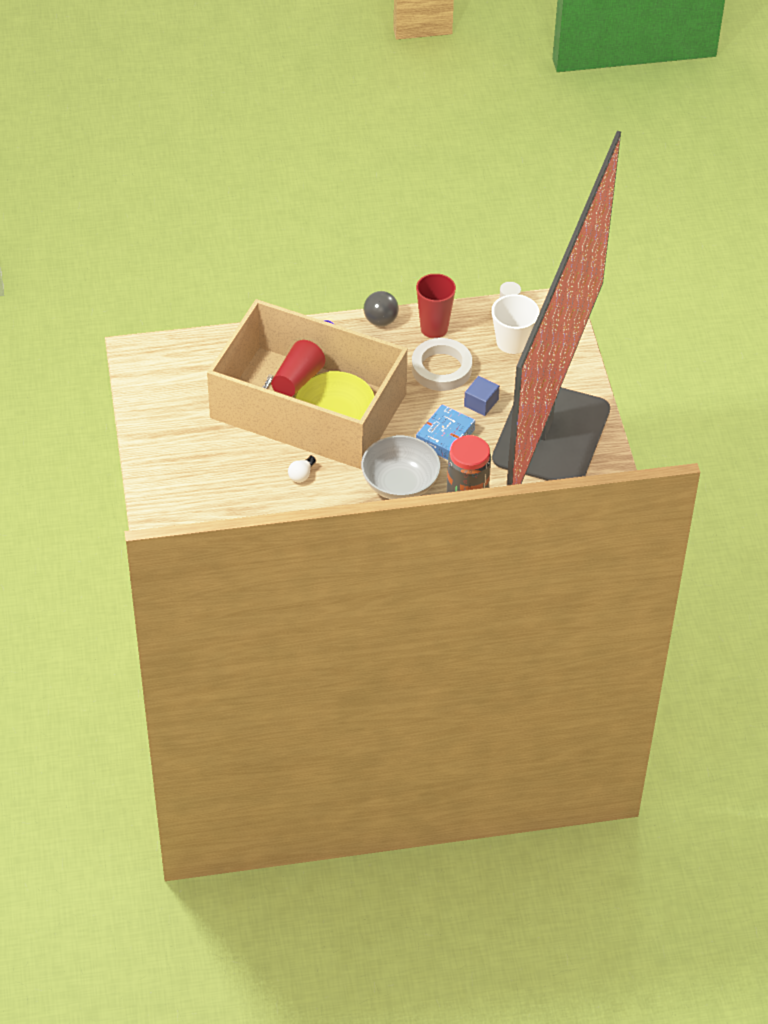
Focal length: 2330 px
Input: The bowl located at column 400, row 467 is how far from the camera? Use metres.
Output: 4.14 m
Input: Based on this photo, what's the distance between the block located at column 481, row 395 and the cup located at column 435, row 304? Use metres.
Output: 0.20 m
Input: What depth would a depth sensor at the camera report for the cup located at column 435, row 304? Use metres.
Output: 4.26 m
Input: Tell me how far into the scene the block located at column 481, row 395 sits, measured from the camera. Use metres.
Output: 4.20 m
Input: Depth reading at the monitor located at column 541, row 403? Use metres.
Output: 3.95 m
Input: Not the pixel distance, the real one: how far is the spot at pixel column 388, row 810 from the bowl located at column 400, row 467? Use metres.
Output: 0.68 m
Input: how far apart the spot at pixel column 350, row 239 and the monitor located at column 541, row 403
Use metres.
Output: 1.71 m
Input: Tell me the distance from the viewpoint to the spot at pixel column 350, row 239. Use metres.
Output: 5.56 m
